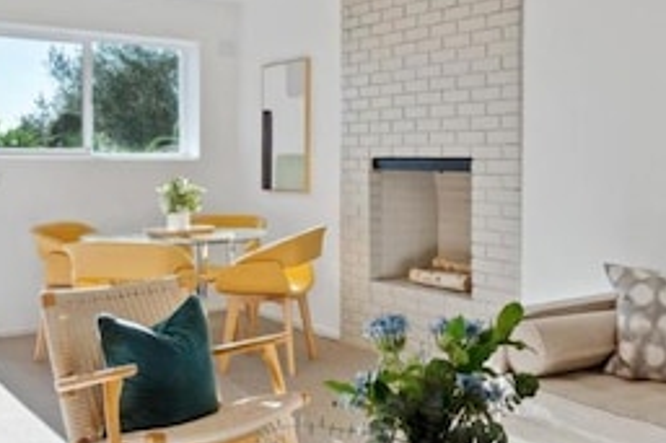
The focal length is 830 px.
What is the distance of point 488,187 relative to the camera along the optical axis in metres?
4.47

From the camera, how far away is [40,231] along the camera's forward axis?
573 centimetres

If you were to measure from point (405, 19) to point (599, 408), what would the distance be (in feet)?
9.68

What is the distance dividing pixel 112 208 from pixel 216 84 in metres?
1.30

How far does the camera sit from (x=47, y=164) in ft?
20.5

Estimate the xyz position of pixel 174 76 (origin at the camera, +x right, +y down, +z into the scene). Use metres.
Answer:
(-1.27, -1.20, 6.93)

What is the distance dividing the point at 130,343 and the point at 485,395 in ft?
5.07

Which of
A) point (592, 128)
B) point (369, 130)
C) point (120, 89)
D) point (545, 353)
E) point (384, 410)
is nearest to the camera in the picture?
point (384, 410)

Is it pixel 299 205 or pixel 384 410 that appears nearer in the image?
pixel 384 410

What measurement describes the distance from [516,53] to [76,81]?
12.0ft

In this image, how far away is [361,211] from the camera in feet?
18.0

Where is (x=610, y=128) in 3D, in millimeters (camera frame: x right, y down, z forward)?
(1293, -434, 3747)

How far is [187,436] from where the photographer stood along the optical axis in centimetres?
279

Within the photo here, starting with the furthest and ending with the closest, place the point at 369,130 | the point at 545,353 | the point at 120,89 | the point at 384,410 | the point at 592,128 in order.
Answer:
the point at 120,89, the point at 369,130, the point at 592,128, the point at 545,353, the point at 384,410

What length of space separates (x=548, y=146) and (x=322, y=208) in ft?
7.21

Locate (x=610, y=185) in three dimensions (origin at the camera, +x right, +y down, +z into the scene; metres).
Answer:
(1.29, -0.17, 3.76)

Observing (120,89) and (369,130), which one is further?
(120,89)

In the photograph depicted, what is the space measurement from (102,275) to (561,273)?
2492 mm

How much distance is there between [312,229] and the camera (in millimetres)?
5534

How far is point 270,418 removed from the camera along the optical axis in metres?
2.96

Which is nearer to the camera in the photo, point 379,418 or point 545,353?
point 379,418

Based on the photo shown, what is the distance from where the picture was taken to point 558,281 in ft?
13.3

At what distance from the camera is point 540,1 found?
4.10 metres
